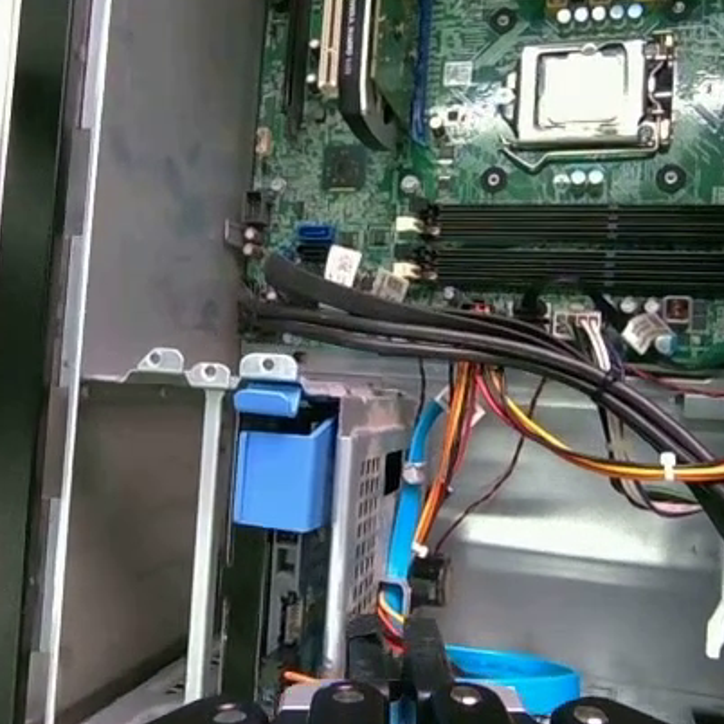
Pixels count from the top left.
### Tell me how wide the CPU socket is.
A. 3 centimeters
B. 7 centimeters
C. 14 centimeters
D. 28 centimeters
B

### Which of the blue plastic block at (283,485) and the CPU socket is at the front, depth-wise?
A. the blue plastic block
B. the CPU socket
A

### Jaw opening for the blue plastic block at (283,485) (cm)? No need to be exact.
3 centimeters

